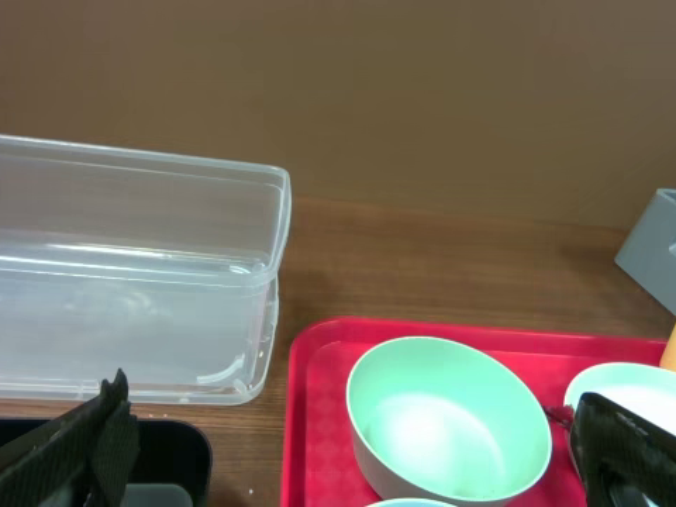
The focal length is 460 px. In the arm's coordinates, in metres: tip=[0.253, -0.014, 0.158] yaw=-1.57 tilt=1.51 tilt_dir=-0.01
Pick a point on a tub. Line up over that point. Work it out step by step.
Tub: pixel (88, 268)
Spot straight below the gripper: below the picture
Error right in the picture ≈ -0.133 m
Error up in the picture ≈ 0.142 m
Picture right, in the arm's axes = (cos(yaw), sin(yaw)) = (cos(-1.57), sin(-1.57)) = (0.001, -1.000)
Picture up, in the arm's axes = (-sin(yaw), cos(yaw)) = (1.000, 0.001)
Move = error right × picture right + error up × picture up = -0.133 × (0.001, -1.000) + 0.142 × (1.000, 0.001) = (0.142, 0.133) m
New position = tip + move = (0.253, -0.014) + (0.142, 0.133) = (0.395, 0.119) m
Length of the move = √(0.142² + 0.133²) = 0.195 m
Lined up before moving (within 0.02 m)? 0.195 ≥ 0.02, so no
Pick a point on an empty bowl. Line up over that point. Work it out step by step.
Empty bowl: pixel (449, 420)
Spot straight below the gripper: below the picture
Error right in the picture ≈ 0.093 m
Error up in the picture ≈ 0.153 m
Picture right, in the arm's axes = (cos(yaw), sin(yaw)) = (cos(-1.57), sin(-1.57)) = (0.001, -1.000)
Picture up, in the arm's axes = (-sin(yaw), cos(yaw)) = (1.000, 0.001)
Move = error right × picture right + error up × picture up = 0.093 × (0.001, -1.000) + 0.153 × (1.000, 0.001) = (0.153, -0.093) m
New position = tip + move = (0.253, -0.014) + (0.153, -0.093) = (0.406, -0.107) m
Length of the move = √(0.153² + (-0.093)²) = 0.179 m
Lined up before moving (within 0.02 m)? 0.179 ≥ 0.02, so no
